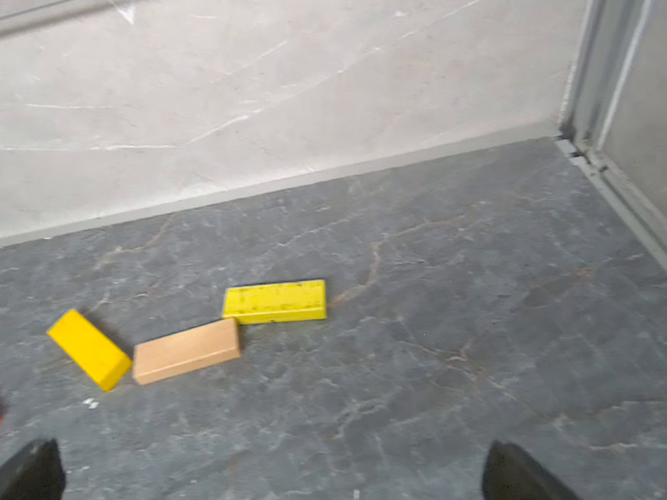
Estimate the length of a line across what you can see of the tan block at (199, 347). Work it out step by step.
Actual span ≈ 9.1 cm
Edges: (133, 367), (238, 336)
Apparent span = sqrt((238 - 133)^2 + (367 - 336)^2) = 109 px
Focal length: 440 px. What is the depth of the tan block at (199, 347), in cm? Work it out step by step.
Distance = focal length * actual span / apparent span = 440 * 9.1 / 109 = 36.7 cm
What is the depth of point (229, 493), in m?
0.30
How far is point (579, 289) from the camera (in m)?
0.35
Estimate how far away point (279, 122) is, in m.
0.48
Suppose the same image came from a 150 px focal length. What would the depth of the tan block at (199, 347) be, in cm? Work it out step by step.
Distance = focal length * actual span / apparent span = 150 * 9.1 / 109 = 12.5 cm
